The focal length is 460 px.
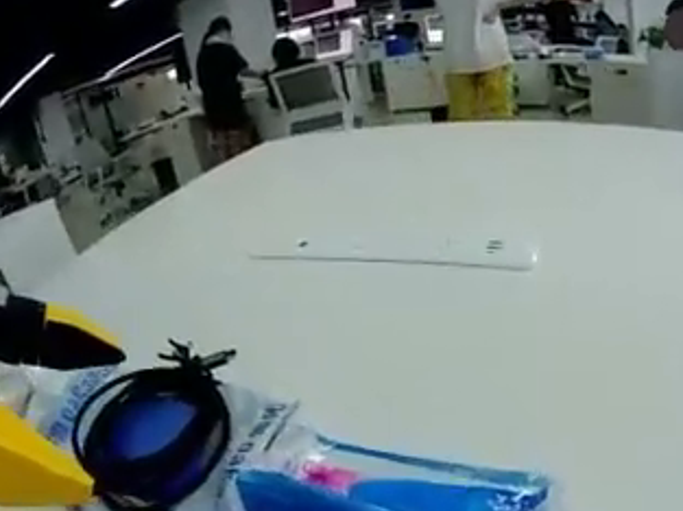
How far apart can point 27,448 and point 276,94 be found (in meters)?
3.108

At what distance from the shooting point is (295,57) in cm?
297.5

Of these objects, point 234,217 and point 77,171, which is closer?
point 234,217

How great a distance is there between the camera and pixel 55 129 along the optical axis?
4650 mm

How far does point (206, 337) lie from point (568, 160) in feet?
1.719

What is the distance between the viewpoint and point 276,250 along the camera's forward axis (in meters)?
0.504

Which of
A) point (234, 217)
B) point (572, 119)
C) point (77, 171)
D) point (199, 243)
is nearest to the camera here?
point (199, 243)

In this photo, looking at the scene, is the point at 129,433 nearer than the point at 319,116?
Yes

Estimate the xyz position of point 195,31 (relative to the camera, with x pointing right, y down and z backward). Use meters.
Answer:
(-1.887, -2.839, -5.085)

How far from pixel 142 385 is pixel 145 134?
4.739 metres

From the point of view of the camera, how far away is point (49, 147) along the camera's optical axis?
456.1 centimetres

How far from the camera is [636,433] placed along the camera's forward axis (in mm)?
188

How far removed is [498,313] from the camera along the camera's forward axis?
0.310m

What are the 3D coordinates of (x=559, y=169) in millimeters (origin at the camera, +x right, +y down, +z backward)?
(284, -125, -561)

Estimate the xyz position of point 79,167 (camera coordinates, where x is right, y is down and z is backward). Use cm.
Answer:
(-307.2, -115.5, -471.4)

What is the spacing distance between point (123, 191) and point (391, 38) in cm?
336.5

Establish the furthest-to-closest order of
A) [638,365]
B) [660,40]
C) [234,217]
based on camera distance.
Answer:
[660,40] > [234,217] > [638,365]

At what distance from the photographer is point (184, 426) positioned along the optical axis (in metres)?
0.247

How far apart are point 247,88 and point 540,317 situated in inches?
145.65

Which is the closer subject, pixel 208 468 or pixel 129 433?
pixel 208 468

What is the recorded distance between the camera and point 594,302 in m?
0.295

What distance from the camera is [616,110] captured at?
237.8 centimetres

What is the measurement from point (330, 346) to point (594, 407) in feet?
0.598
